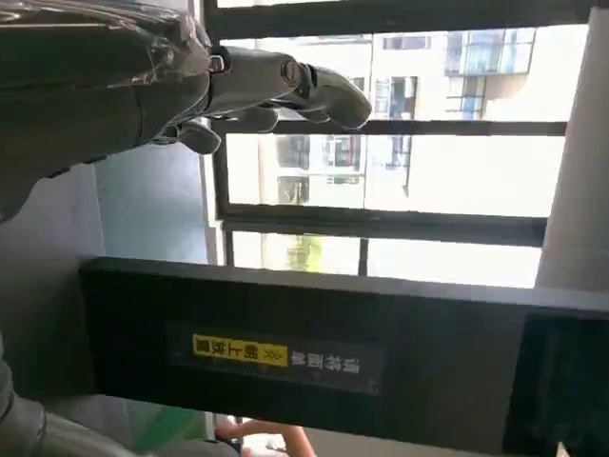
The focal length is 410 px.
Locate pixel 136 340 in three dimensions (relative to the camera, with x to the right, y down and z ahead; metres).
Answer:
(-0.162, 0.108, 0.379)

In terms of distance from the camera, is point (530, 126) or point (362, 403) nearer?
point (362, 403)

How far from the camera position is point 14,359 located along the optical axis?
11.55 inches

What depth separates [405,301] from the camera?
0.328 m

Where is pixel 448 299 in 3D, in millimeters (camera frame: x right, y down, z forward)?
(110, 55, 323)

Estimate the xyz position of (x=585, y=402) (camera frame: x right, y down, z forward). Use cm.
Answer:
(21.5, 13.4, 32.8)

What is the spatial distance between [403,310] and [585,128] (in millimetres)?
2039

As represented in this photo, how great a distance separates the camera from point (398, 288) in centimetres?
33.5

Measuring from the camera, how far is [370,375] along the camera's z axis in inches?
13.69

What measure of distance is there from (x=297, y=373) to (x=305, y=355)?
2.0cm

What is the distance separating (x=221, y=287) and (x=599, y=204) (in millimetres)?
2130

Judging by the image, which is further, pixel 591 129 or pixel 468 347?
pixel 591 129

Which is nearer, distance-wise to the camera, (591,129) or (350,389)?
(350,389)

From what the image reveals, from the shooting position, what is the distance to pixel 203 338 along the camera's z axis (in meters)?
0.366

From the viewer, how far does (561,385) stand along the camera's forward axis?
32.7cm

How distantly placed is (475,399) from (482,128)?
2186 mm

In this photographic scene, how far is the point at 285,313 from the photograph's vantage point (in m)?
0.347

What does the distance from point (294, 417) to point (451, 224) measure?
207.2 centimetres

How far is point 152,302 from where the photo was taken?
1.196ft

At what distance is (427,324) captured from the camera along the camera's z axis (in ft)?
1.081

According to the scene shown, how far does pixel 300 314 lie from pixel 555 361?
19.7 cm
